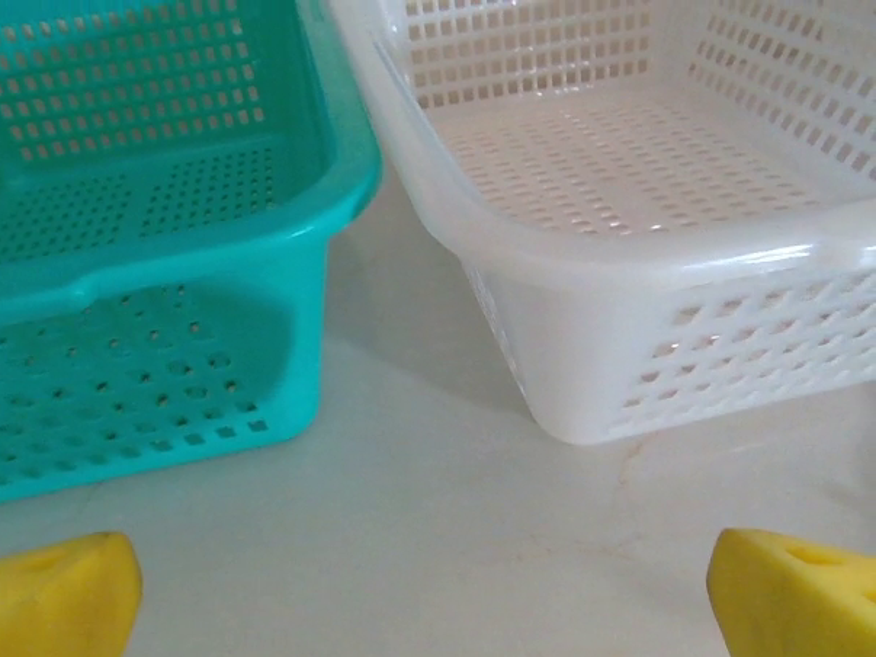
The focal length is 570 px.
**Question:** Would the test x < width / 2 evaluate to true for the teal basket at column 160, row 163?
1: no 2: yes
**Answer:** 2: yes

**Question:** To push the white basket at column 645, row 173 off the farther of the photo's left and right edges, which side of it do I poke, left or right?
1: left 2: right
**Answer:** 2: right

**Question:** Using clock directions with 12 straight ahead, is the teal basket at column 160, row 163 nearer 9 o'clock or 3 o'clock for someone in front of the camera facing it?
1: 9 o'clock 2: 3 o'clock
**Answer:** 2: 3 o'clock

